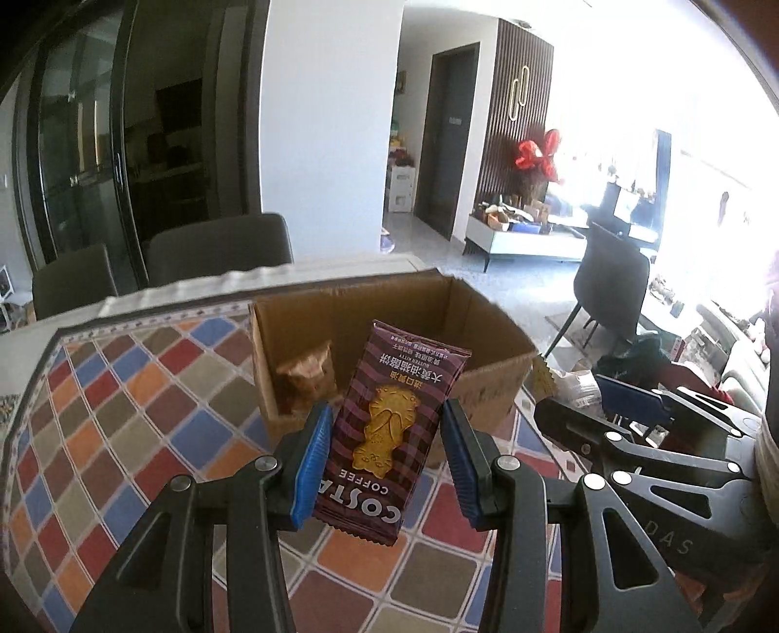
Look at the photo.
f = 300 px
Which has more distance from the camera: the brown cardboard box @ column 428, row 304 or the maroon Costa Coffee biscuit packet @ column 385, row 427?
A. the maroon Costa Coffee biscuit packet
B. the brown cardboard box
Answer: B
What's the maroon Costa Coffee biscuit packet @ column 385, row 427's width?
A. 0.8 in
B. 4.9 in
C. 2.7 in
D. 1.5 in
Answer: D
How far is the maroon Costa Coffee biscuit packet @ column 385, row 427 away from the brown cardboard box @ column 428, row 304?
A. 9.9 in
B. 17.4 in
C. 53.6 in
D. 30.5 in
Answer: A
